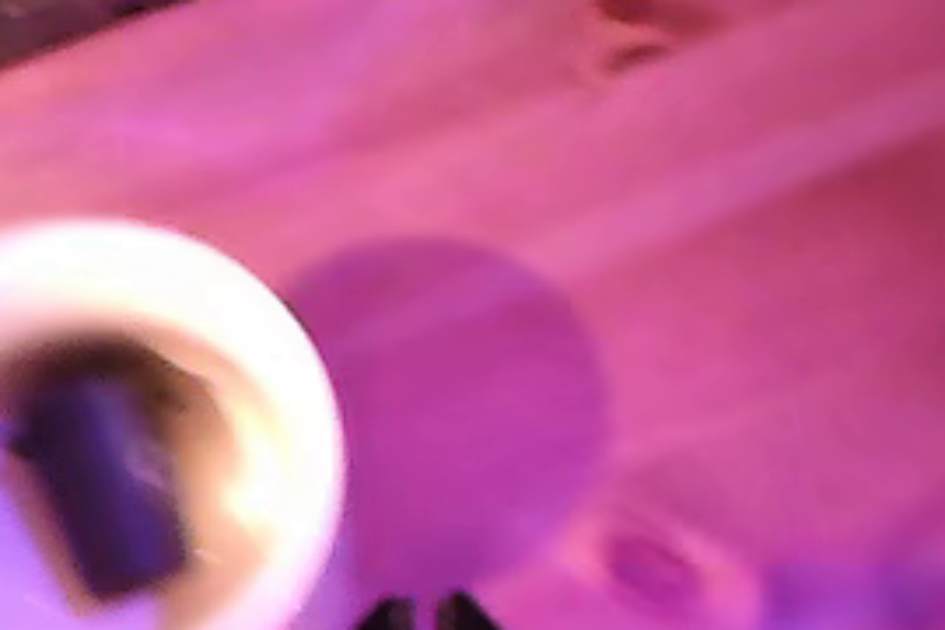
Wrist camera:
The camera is 33.2 cm above the table.
